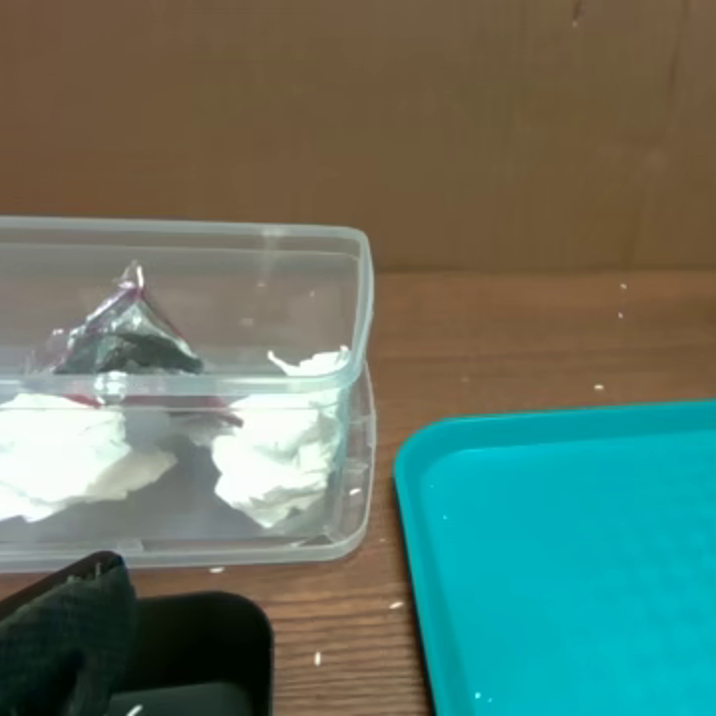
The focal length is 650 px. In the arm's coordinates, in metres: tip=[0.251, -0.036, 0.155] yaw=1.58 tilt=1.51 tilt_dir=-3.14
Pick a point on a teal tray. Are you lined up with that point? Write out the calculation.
Teal tray: pixel (599, 520)
Going straight down, the gripper lands: below the image
Gap right in the image ≈ 0.095 m
Gap up in the image ≈ 0.188 m
Image right, in the arm's axes = (cos(yaw), sin(yaw)) = (cos(1.58), sin(1.58)) = (-0.009, 1.000)
Image up, in the arm's axes = (-sin(yaw), cos(yaw)) = (-1.000, -0.009)
Move = gap right · image right + gap up · image up = 0.095 · (-0.009, 1.000) + 0.188 · (-1.000, -0.009) = (-0.189, 0.093) m
New position = tip + move = (0.251, -0.036) + (-0.189, 0.093) = (0.062, 0.057) m
Distance to move = √((-0.189)² + 0.093²) = 0.211 m
Lined up (within 0.02 m)? 0.211 ≥ 0.02, so no
